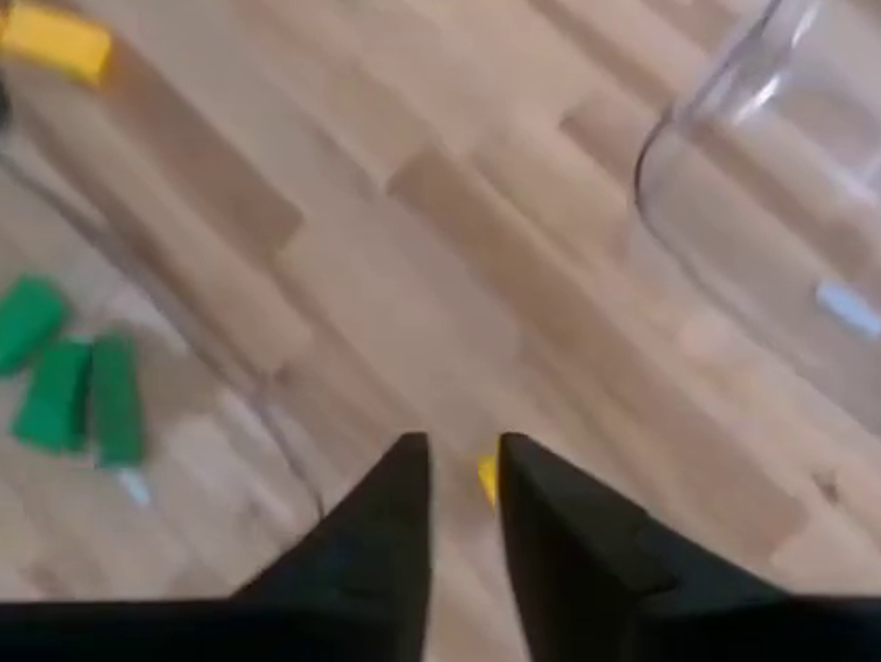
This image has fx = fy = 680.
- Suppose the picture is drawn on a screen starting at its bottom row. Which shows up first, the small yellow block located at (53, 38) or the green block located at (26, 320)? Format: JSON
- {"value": "the green block"}
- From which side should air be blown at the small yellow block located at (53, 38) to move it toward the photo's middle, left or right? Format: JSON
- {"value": "left"}
